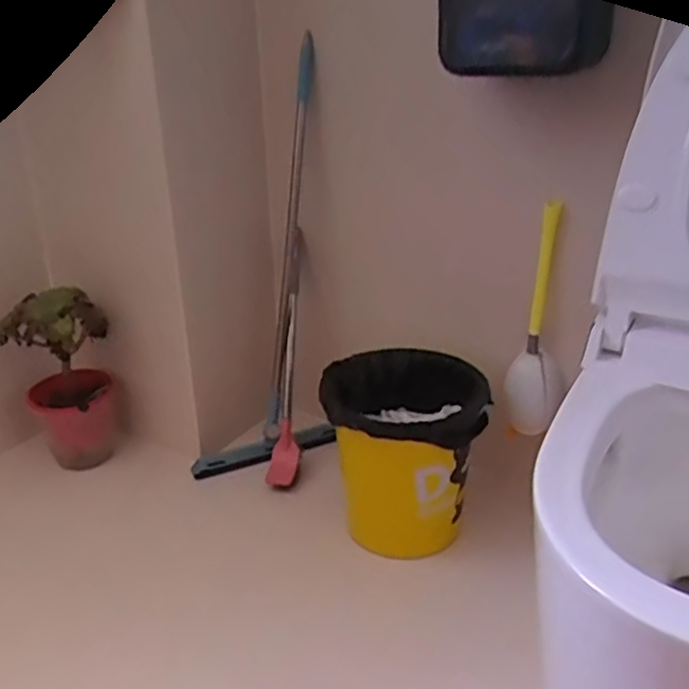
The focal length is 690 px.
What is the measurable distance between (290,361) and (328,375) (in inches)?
12.44

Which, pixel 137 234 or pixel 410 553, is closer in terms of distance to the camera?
pixel 410 553

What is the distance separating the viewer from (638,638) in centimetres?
53.3

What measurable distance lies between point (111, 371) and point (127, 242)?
32.1 centimetres

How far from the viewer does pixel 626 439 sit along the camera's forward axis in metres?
0.88

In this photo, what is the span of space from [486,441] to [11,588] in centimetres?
97.6

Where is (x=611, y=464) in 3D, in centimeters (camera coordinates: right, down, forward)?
(34.1, 15.3, 88.5)

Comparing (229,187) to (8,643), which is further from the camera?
(229,187)

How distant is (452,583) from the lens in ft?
4.62

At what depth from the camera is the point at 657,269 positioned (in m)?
1.01

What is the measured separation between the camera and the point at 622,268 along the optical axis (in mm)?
1094

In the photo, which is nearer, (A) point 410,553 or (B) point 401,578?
(A) point 410,553

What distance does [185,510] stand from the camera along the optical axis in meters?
1.44

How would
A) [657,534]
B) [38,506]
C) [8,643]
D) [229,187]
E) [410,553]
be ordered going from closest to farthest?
[657,534]
[410,553]
[8,643]
[38,506]
[229,187]

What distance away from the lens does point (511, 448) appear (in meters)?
1.34

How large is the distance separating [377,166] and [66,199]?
0.66 metres

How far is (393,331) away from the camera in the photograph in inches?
64.26

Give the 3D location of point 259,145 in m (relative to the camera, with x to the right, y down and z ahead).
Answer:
(-0.198, -0.463, 1.611)

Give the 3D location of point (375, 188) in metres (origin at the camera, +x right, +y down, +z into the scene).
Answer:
(0.065, -0.327, 1.452)

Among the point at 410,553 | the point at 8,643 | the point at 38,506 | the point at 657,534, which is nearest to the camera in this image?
the point at 657,534

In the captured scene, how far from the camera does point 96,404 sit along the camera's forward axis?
150.0cm

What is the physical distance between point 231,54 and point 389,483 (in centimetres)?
103.8

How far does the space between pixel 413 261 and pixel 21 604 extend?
105.0cm
